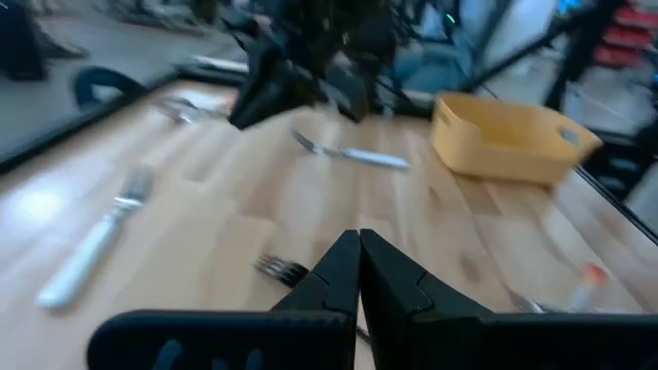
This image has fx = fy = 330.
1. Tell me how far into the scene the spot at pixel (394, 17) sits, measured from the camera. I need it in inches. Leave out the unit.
22.3
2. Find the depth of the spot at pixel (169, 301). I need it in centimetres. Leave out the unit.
24.3
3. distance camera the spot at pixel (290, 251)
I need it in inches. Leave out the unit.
12.0
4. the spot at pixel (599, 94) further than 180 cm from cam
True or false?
True
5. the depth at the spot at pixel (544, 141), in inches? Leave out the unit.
21.2
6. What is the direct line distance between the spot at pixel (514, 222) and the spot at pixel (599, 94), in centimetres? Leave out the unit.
444.1
